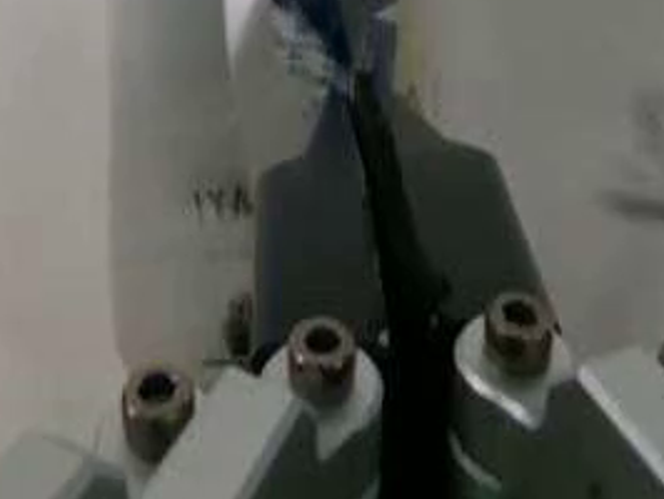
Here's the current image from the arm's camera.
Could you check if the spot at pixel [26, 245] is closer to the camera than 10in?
Nope
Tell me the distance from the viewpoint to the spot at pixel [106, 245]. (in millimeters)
620
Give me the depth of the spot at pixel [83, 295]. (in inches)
25.1
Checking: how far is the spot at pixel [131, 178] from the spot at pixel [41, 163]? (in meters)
0.166
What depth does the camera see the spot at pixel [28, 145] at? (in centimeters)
61.7
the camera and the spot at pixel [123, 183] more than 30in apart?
Nope
